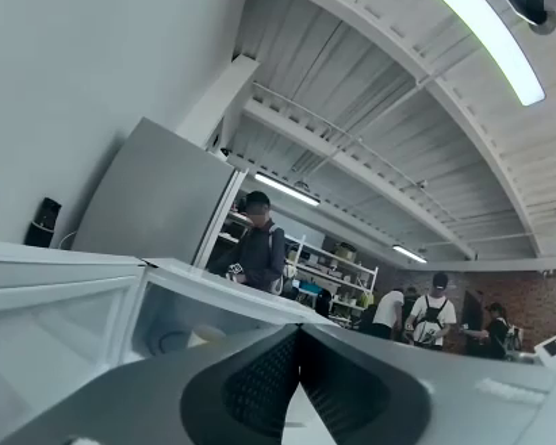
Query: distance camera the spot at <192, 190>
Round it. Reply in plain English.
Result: The camera is separated from the spot at <192, 190> by 83cm.
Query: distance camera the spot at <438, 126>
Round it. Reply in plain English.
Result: The camera is separated from the spot at <438, 126> by 157cm.
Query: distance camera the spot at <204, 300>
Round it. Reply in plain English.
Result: The camera is separated from the spot at <204, 300> by 35cm.
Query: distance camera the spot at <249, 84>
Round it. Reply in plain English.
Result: The camera is separated from the spot at <249, 84> by 194cm.
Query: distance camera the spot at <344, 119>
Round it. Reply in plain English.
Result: The camera is separated from the spot at <344, 119> by 210cm.
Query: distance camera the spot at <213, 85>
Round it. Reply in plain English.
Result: The camera is separated from the spot at <213, 85> by 161cm.
